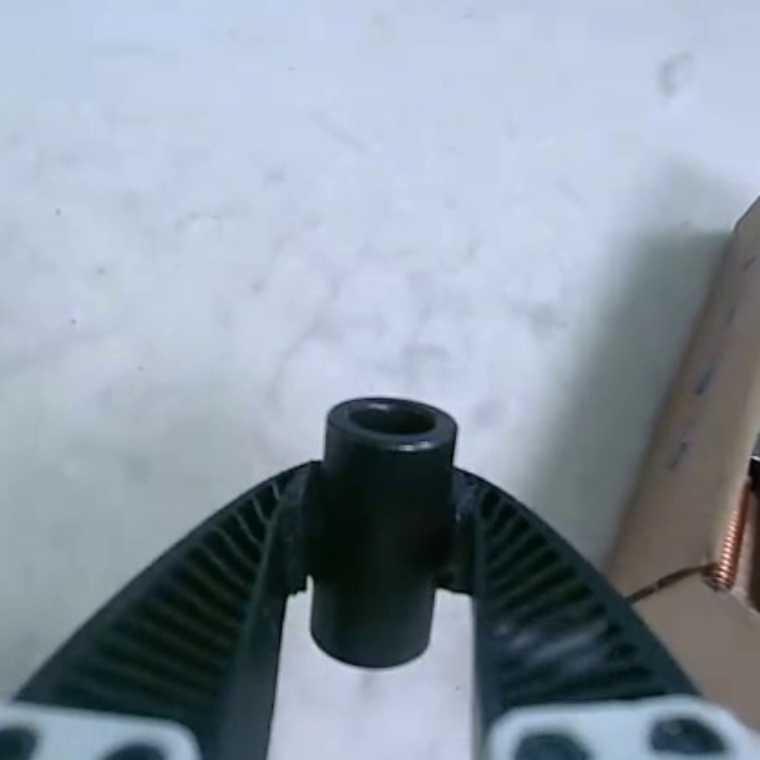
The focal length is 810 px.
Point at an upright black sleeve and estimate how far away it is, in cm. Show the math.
Position in the image: (384, 525)
Endpoints: (371, 666), (396, 399)
Span in pixels = sqrt((396 - 371)^2 + (666 - 399)^2) = 268 px
Physical span ≈ 4.2 cm
Distance = focal length * physical span / span in pixels = 810 * 4.2 / 268 = 12.7 cm
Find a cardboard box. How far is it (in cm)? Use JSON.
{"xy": [737, 379], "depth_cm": 18.5}
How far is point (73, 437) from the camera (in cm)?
18.6
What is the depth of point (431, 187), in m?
0.251
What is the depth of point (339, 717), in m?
0.167
